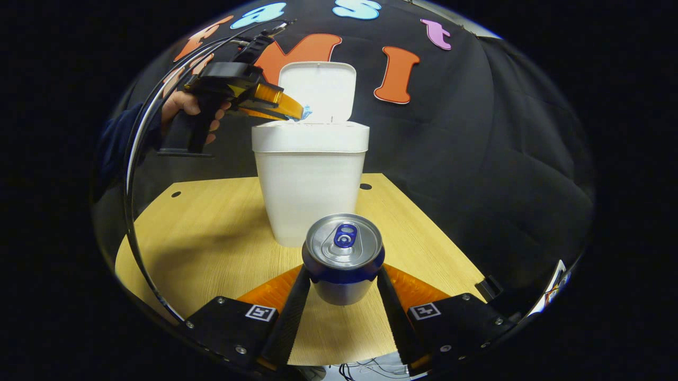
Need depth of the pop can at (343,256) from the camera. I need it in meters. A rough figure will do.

0.10

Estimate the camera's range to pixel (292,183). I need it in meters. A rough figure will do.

0.26

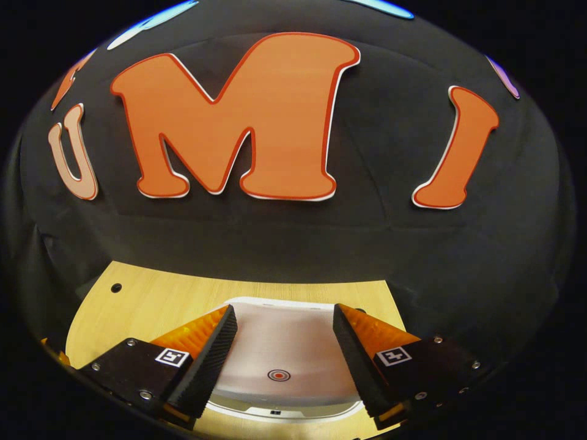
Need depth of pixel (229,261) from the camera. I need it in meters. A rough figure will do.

0.44

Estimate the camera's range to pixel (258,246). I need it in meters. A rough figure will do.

0.39

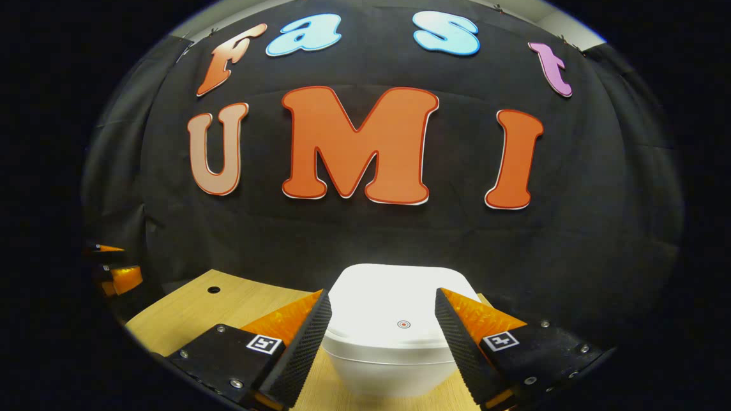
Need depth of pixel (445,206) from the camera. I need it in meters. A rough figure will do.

0.42

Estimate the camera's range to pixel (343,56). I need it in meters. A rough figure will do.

0.33

